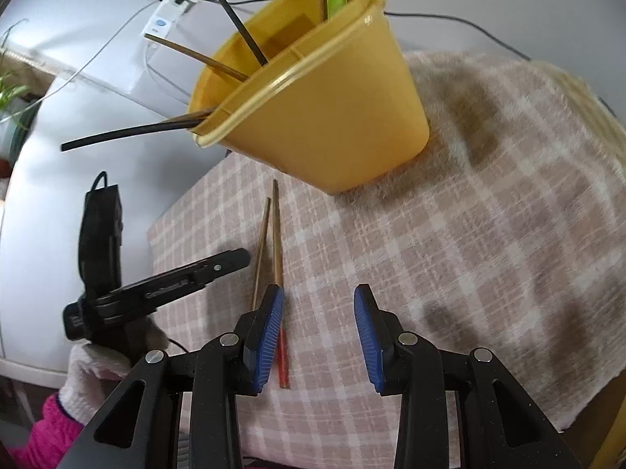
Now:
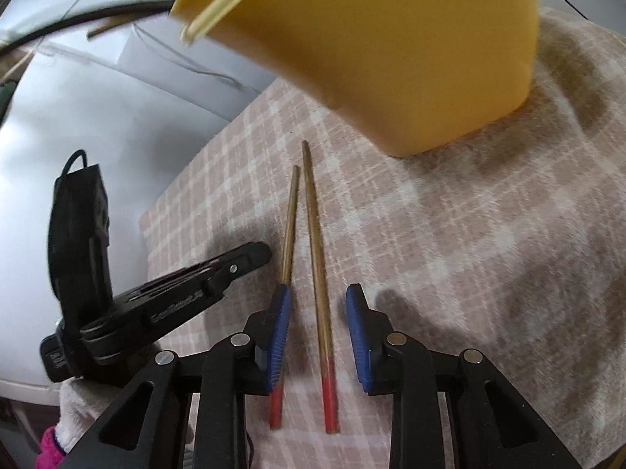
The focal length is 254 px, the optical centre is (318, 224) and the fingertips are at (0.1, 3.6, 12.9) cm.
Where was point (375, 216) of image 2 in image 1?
[313, 233]
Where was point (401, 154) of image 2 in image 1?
[331, 192]
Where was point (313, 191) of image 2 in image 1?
[278, 216]
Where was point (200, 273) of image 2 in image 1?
[188, 267]
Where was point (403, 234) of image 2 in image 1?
[329, 245]
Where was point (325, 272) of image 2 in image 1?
[282, 271]
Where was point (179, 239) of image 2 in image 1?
[182, 248]
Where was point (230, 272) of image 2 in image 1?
[215, 270]
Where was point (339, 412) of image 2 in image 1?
[289, 371]
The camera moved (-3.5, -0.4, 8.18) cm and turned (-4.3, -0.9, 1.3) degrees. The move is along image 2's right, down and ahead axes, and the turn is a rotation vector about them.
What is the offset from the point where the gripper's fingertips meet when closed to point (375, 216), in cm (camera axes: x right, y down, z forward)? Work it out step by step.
Match in image 1: (313, 233)
Lens distortion: small
Corrected for the turn = (313, 233) rotated by (4.3, 0.9, -1.3) degrees = (317, 214)
Disparity in x = 317 - 375 = -58 px
Pixels from centre = 317 - 318 = -1 px
Depth = (focal length × move right - pixels from centre × move ahead) / disparity = (254 × (-3.5) - (-1) × 8.18) / (-58) = (-889 - (-8.18)) / (-58) = -880.82 / (-58) = 15.2 cm
Right of the camera = (x - centre x) × depth / focal length = (375 - 318) × 15.2 / 254 = 3.4 cm
Down from the camera = (y - centre y) × depth / focal length = (216 - 224) × 15.2 / 254 = -0.5 cm
From the fingertips = (right, down, depth) - fingertips = (3.4, -0.5, 15.2) - (0.1, 3.6, 12.9) = (3.3, -4.1, 2.3) cm
Would closing now pinch that exact spot? no
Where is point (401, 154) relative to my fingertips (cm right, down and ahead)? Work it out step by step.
Match in image 1: (331, 192)
Lens distortion: too large to triangulate
Depth ≈ 13.8 cm
Right of the camera ≈ 4.8 cm
Down from the camera ≈ -4.1 cm
From the fingertips = (right, down, depth) - fingertips = (4.8, -4.1, 13.8) - (0.1, 3.6, 12.9) = (4.7, -7.7, 0.9) cm
Would closing now pinch that exact spot? no
